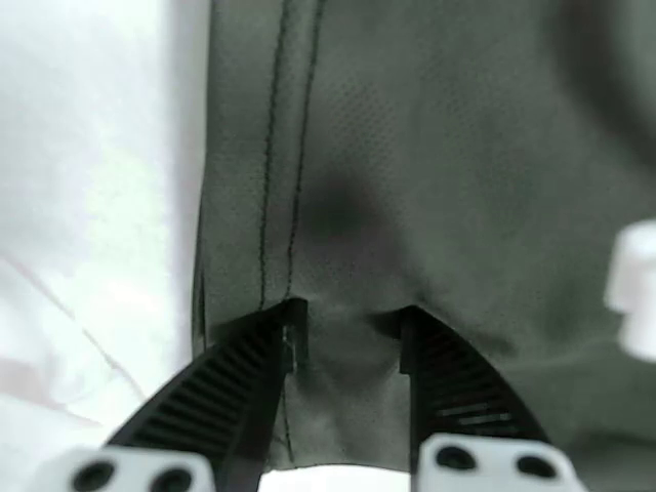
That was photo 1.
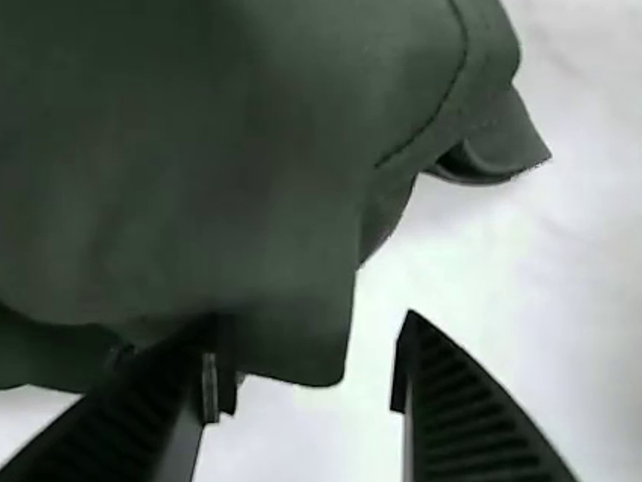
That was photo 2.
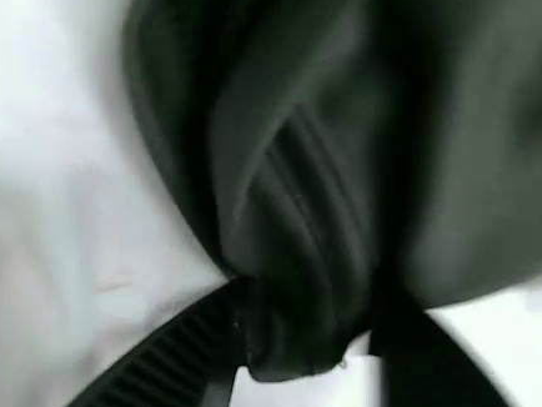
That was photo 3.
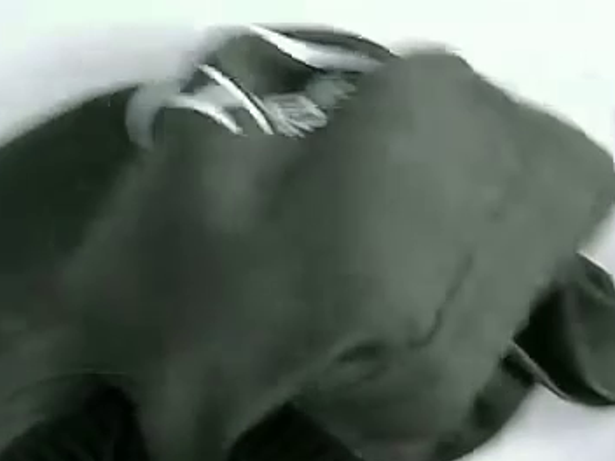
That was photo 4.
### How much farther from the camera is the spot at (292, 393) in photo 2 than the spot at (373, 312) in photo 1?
6.5 centimetres

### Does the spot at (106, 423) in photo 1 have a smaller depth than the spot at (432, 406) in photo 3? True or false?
false

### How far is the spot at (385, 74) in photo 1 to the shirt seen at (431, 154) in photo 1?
approx. 2.1 centimetres

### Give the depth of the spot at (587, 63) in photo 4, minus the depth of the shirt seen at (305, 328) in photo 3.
12.8 centimetres

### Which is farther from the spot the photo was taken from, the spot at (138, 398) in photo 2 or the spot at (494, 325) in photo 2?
the spot at (494, 325) in photo 2

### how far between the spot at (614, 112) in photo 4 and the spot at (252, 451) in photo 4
approx. 18.2 centimetres

